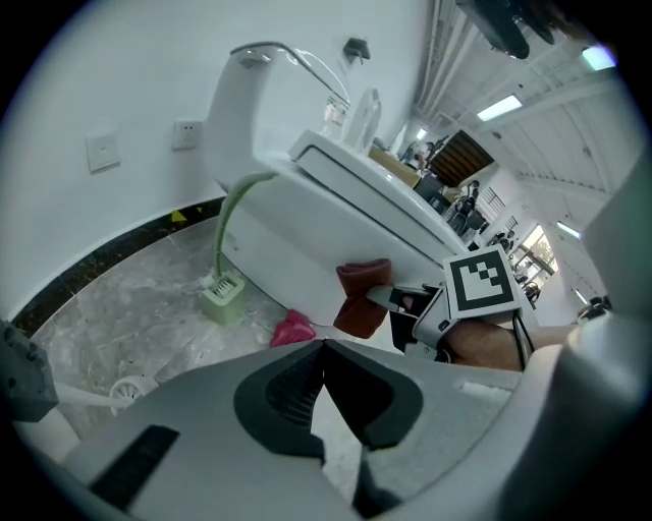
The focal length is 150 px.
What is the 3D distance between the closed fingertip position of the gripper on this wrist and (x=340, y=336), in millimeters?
437

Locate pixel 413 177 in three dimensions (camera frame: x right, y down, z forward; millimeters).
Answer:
(883, -847, 1298)

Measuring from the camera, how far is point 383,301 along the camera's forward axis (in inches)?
7.57

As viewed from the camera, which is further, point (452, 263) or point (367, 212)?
point (367, 212)

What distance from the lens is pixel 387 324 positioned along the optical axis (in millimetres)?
619

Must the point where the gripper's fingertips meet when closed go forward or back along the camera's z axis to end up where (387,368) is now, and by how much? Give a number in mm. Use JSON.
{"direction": "back", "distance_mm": 45}

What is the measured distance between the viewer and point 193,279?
15.67 inches

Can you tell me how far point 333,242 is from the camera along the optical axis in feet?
0.811

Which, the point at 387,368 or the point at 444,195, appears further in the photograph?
the point at 444,195

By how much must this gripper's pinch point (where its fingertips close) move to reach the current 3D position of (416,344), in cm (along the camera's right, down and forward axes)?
(9.2, 3.7, 3.2)

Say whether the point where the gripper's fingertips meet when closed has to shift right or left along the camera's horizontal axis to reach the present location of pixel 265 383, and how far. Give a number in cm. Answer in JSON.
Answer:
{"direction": "left", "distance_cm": 3.3}

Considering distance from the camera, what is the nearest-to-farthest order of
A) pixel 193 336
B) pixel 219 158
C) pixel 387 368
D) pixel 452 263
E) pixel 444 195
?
pixel 387 368 → pixel 452 263 → pixel 219 158 → pixel 193 336 → pixel 444 195

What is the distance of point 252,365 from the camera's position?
0.067 m

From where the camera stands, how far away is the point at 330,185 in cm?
21.2

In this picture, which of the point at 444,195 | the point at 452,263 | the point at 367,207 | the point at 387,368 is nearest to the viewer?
the point at 387,368

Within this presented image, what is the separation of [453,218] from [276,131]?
3.794 metres

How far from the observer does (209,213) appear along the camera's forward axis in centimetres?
57.1

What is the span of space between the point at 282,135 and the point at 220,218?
22.4 cm

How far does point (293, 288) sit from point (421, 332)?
358 mm

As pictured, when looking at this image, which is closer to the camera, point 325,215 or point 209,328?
point 325,215

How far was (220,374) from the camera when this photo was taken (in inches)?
2.19

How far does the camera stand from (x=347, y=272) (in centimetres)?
23.3

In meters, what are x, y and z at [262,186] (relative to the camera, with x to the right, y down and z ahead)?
(-0.106, -0.130, 0.239)

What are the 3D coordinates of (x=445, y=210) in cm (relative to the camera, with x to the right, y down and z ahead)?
(282.3, -121.8, 294.4)

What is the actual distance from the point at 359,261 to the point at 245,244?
37.8cm

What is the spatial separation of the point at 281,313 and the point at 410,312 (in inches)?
15.73

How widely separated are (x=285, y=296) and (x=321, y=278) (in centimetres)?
15.3
